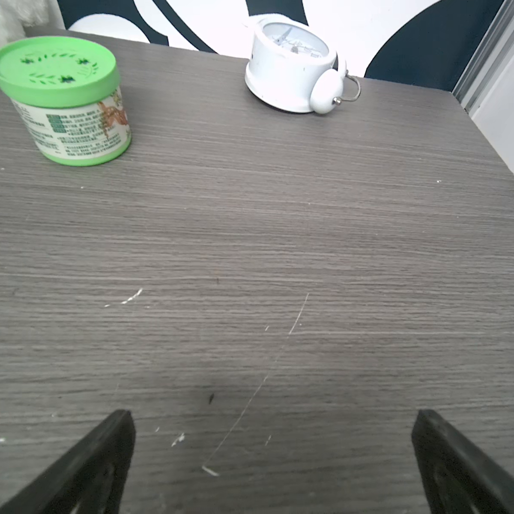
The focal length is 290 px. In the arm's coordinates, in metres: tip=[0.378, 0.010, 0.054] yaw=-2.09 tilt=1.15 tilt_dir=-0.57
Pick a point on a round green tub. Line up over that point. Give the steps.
Round green tub: at (60, 103)
Spot straight below the gripper: (272, 446)
Error right in the picture ≈ -0.138 m
Error up in the picture ≈ 0.153 m
Picture right, in the arm's axes = (cos(yaw), sin(yaw)) = (cos(-2.09), sin(-2.09)) = (-0.496, -0.868)
Picture up, in the arm's axes = (-sin(yaw), cos(yaw)) = (0.868, -0.496)
Move = error right × picture right + error up × picture up = -0.138 × (-0.496, -0.868) + 0.153 × (0.868, -0.496) = (0.201, 0.044) m
Goal = tip + move = (0.378, 0.010) + (0.201, 0.044) = (0.579, 0.054) m
Length of the move = √(0.201² + 0.044²) = 0.206 m
Lined up before the move (within 0.02 m)? 0.206 ≥ 0.02, so no
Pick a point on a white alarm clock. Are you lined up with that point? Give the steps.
White alarm clock: at (294, 73)
Spot straight below the gripper: (272, 446)
Error right in the picture ≈ 0.007 m
Error up in the picture ≈ 0.282 m
Picture right, in the arm's axes = (cos(yaw), sin(yaw)) = (cos(-2.09), sin(-2.09)) = (-0.496, -0.868)
Picture up, in the arm's axes = (-sin(yaw), cos(yaw)) = (0.868, -0.496)
Move = error right × picture right + error up × picture up = 0.007 × (-0.496, -0.868) + 0.282 × (0.868, -0.496) = (0.241, -0.146) m
Goal = tip + move = (0.378, 0.010) + (0.241, -0.146) = (0.619, -0.136) m
Length of the move = √(0.241² + (-0.146)²) = 0.282 m
Lined up (within 0.02 m)? 0.282 ≥ 0.02, so no
